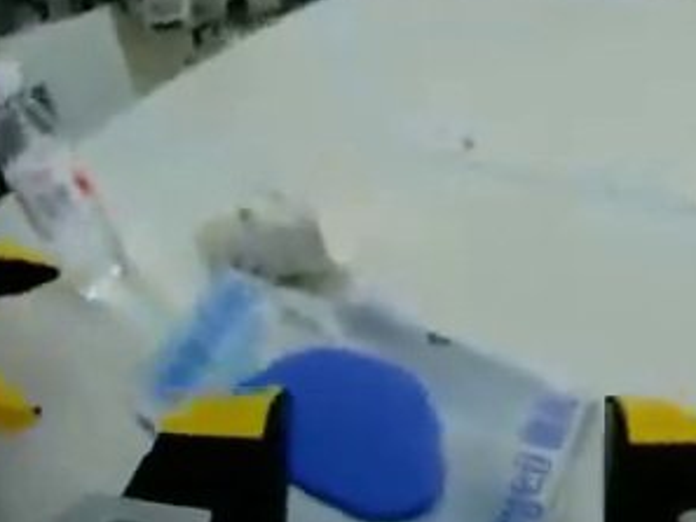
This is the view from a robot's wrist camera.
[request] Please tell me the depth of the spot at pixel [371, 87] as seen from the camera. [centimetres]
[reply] 50.4
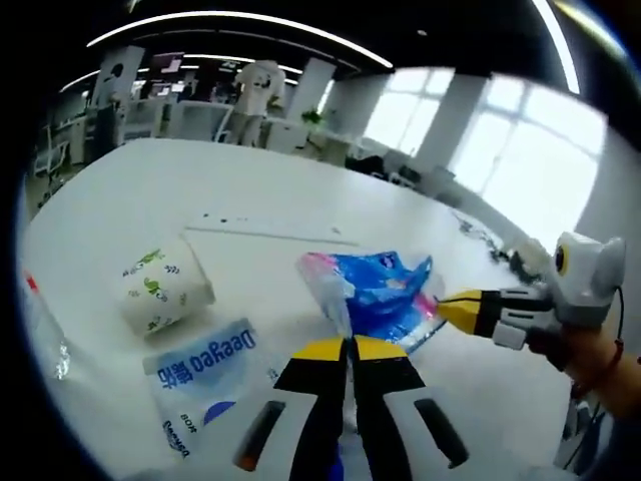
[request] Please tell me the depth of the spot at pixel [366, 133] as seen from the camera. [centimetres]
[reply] 398.0
